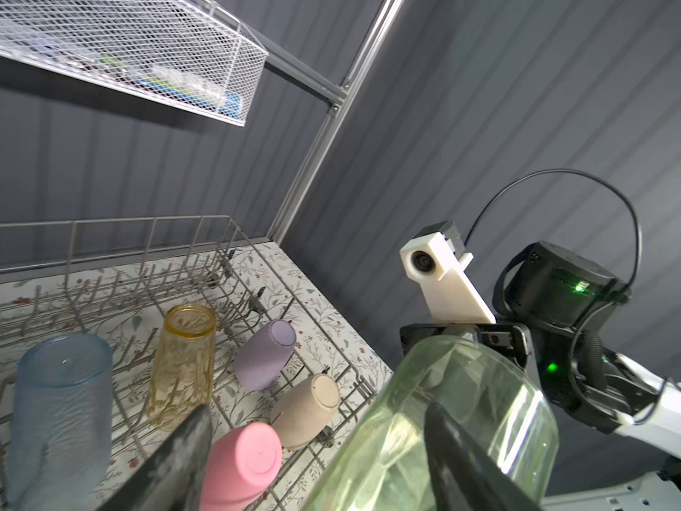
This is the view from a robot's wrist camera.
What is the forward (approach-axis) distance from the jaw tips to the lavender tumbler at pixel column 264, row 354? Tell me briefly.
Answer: 27.3 centimetres forward.
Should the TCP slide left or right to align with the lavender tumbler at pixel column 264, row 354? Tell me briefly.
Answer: My answer: left.
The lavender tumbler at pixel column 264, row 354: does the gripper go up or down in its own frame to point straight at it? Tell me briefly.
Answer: Go down.
